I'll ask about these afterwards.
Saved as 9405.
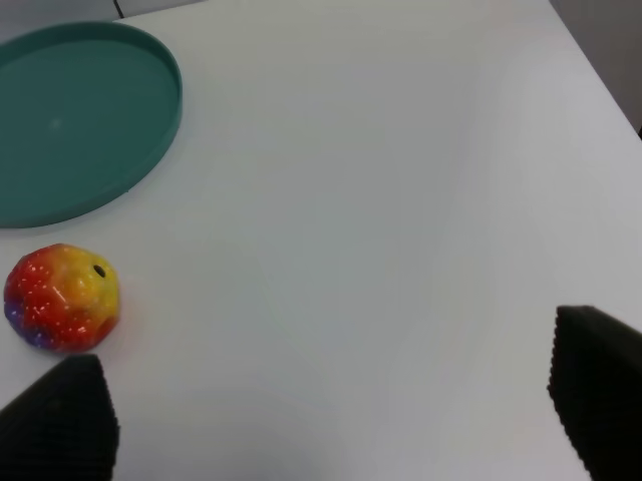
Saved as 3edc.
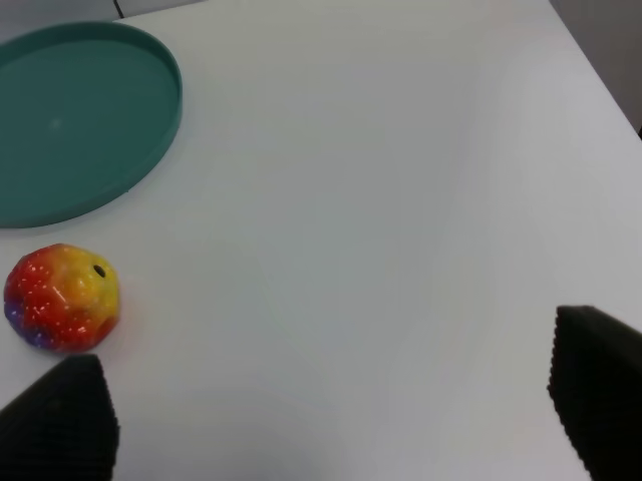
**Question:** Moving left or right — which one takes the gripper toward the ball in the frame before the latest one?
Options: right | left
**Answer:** left

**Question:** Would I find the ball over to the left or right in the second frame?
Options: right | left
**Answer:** left

